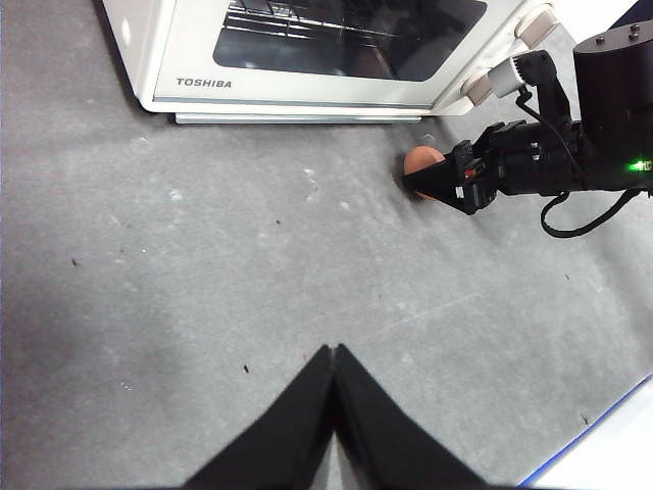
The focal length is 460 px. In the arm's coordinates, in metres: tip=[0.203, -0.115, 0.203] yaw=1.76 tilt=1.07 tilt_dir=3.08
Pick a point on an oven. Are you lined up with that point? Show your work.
Oven: at (306, 51)
Where the gripper would land if lowered vertically: (197, 488)
Offset right in the image: about 0.010 m
Offset up in the image: about 0.279 m
Image right, in the arm's axes = (cos(yaw), sin(yaw)) = (cos(1.76), sin(1.76)) = (-0.188, 0.982)
Image up, in the arm's axes = (-sin(yaw), cos(yaw)) = (-0.982, -0.188)
Move = offset right * image right + offset up * image up = 0.010 * (-0.188, 0.982) + 0.279 * (-0.982, -0.188) = (-0.276, -0.043) m
Goal = tip + move = (0.203, -0.115) + (-0.276, -0.043) = (-0.073, -0.158) m
Length of the move = sqrt((-0.276)^2 + (-0.043)^2) = 0.279 m
Lined up (within 0.02 m)? 0.279 >= 0.02, so no
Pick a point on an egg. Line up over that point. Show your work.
Egg: at (420, 159)
Where the gripper would land if lowered vertically: (197, 488)
Offset right in the image: about 0.156 m
Offset up in the image: about 0.295 m
Image right, in the arm's axes = (cos(yaw), sin(yaw)) = (cos(1.76), sin(1.76)) = (-0.188, 0.982)
Image up, in the arm's axes = (-sin(yaw), cos(yaw)) = (-0.982, -0.188)
Move = offset right * image right + offset up * image up = 0.156 * (-0.188, 0.982) + 0.295 * (-0.982, -0.188) = (-0.319, 0.098) m
Goal = tip + move = (0.203, -0.115) + (-0.319, 0.098) = (-0.116, -0.017) m
Length of the move = sqrt((-0.319)^2 + 0.098^2) = 0.334 m
Lined up before moving (within 0.02 m)? 0.334 >= 0.02, so no
